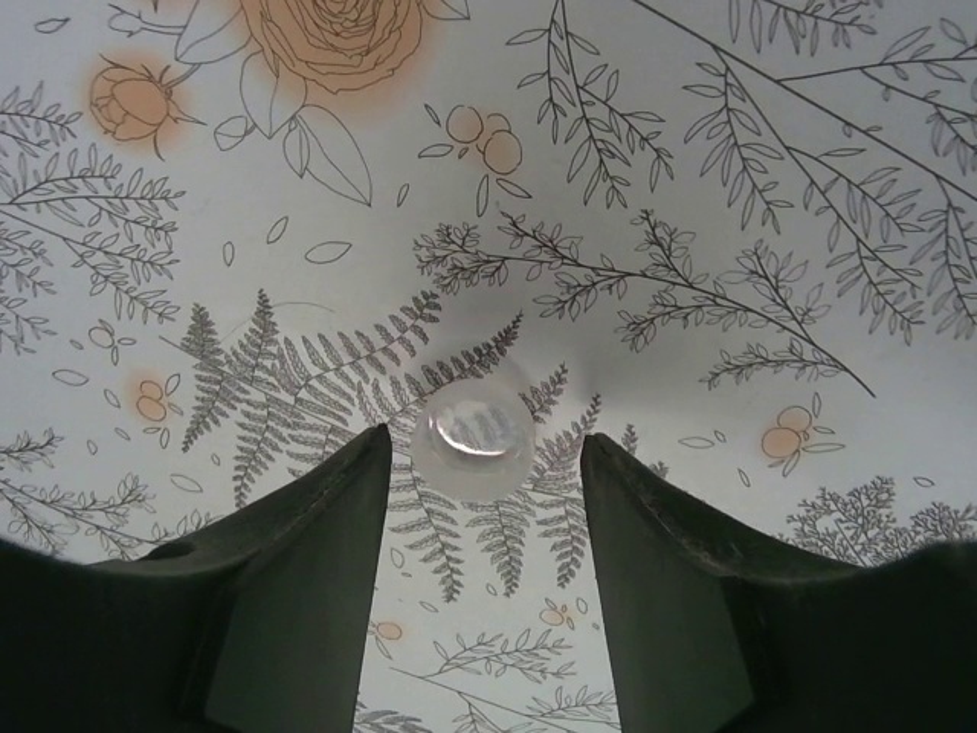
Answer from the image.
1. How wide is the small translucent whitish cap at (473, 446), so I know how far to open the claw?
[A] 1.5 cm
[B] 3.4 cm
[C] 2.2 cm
B
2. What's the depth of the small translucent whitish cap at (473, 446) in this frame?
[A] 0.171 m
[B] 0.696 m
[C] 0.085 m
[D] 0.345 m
A
